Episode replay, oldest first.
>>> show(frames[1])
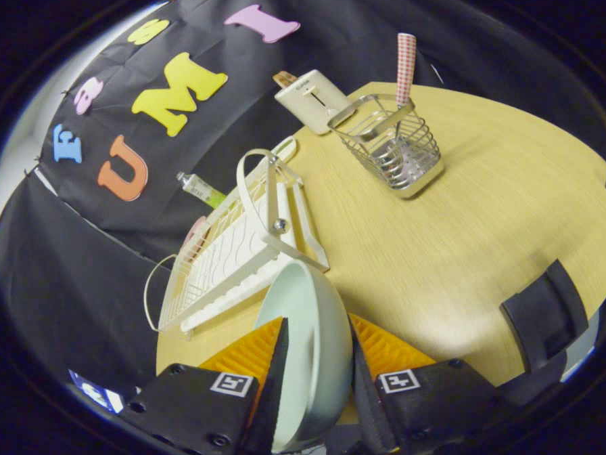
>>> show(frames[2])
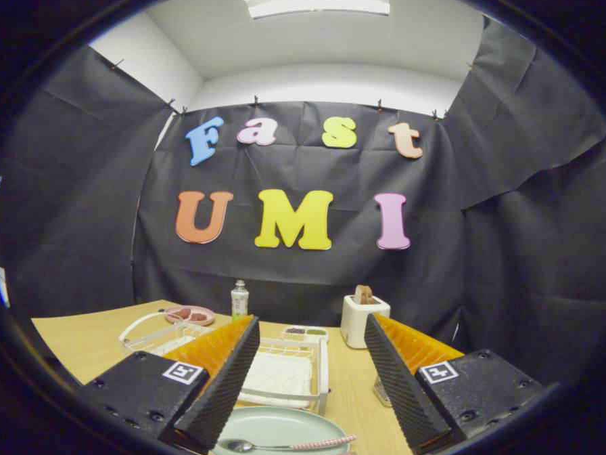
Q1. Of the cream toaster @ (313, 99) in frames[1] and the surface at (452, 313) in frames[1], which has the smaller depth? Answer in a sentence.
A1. Of the cream toaster @ (313, 99) in frames[1] and the surface at (452, 313) in frames[1], the shallower in depth is the surface at (452, 313) in frames[1].

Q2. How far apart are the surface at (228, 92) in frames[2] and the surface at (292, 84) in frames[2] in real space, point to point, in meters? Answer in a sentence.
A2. Taking depth into account, the surface at (228, 92) in frames[2] and the surface at (292, 84) in frames[2] are 0.480 m apart.

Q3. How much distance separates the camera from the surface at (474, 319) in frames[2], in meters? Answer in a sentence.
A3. The distance between the lens and the surface at (474, 319) in frames[2] is 0.638 m.

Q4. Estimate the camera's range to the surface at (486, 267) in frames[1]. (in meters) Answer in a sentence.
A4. The distance between the lens and the surface at (486, 267) in frames[1] is 0.119 m.

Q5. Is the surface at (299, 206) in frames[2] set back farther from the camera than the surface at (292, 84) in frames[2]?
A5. No.

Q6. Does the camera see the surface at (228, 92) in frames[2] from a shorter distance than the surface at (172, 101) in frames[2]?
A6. No.

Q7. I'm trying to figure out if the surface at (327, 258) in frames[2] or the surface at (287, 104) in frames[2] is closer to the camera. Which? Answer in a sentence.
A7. Looking at the surface at (327, 258) in frames[2] and the surface at (287, 104) in frames[2], what sits nearer the lens is the surface at (327, 258) in frames[2].

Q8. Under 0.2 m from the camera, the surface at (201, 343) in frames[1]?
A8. No.

